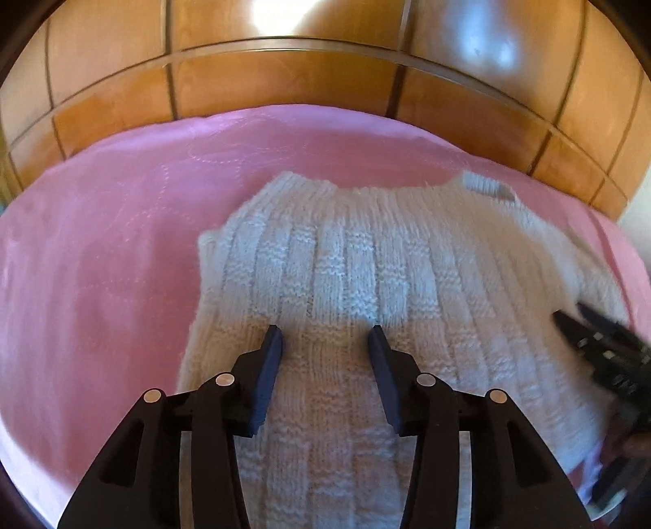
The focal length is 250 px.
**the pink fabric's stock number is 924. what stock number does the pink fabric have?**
it's 924

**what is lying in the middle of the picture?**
it's a cream knitted garment.

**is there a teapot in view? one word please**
no

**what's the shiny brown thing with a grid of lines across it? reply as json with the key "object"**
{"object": "wooden panelling"}

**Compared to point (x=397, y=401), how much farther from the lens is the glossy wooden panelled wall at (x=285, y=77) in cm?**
22.8 cm

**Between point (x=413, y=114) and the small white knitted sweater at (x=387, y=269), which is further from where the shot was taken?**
point (x=413, y=114)

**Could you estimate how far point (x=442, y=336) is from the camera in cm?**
10.8 cm

